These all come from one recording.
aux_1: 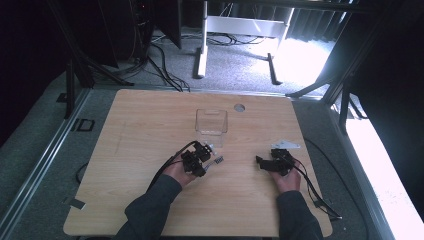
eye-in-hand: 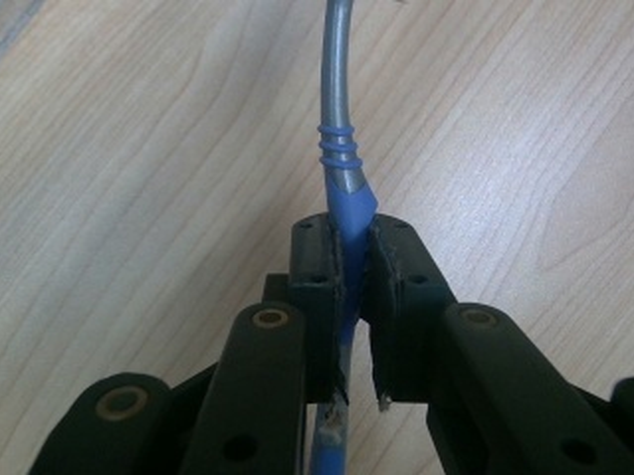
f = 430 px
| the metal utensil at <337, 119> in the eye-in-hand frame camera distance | 4 inches |
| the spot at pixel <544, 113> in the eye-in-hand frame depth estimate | 6 inches |
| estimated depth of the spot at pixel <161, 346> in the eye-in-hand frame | 5 inches |
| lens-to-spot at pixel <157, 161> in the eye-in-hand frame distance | 5 inches |
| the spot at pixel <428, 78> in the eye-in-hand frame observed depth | 5 inches |
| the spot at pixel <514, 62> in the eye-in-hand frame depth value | 5 inches |
